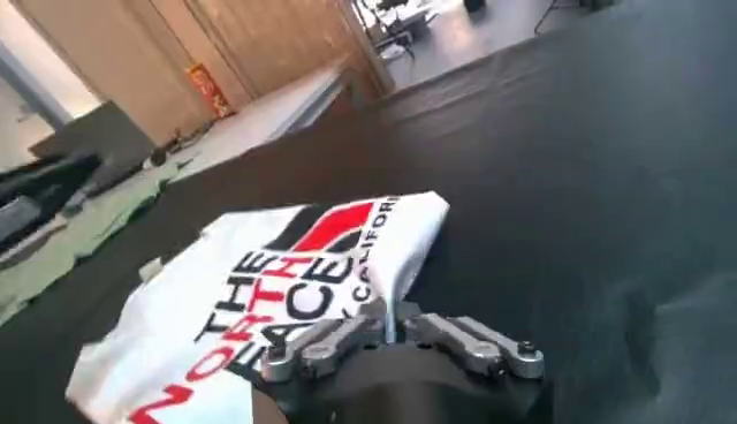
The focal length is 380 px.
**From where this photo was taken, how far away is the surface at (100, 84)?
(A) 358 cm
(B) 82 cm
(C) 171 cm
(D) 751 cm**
(C) 171 cm

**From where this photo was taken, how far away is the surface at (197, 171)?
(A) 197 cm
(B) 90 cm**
(B) 90 cm

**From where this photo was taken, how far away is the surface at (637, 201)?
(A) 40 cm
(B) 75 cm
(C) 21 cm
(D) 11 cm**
(C) 21 cm

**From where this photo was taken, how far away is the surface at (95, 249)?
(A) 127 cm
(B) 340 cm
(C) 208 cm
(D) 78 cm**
(D) 78 cm

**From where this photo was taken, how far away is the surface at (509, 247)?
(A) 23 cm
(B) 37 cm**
(A) 23 cm

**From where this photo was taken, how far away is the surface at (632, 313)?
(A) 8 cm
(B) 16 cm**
(B) 16 cm

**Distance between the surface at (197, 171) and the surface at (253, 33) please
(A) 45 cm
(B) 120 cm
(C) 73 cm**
(C) 73 cm

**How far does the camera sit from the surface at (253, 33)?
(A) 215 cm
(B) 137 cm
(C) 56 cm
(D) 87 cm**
(B) 137 cm

